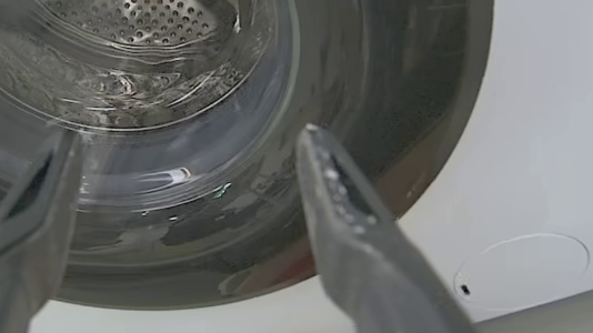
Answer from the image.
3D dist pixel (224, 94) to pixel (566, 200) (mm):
285
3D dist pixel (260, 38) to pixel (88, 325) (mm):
373
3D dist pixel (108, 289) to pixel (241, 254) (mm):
124
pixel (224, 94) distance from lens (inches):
16.6
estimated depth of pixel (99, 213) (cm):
43.6
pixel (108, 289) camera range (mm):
459
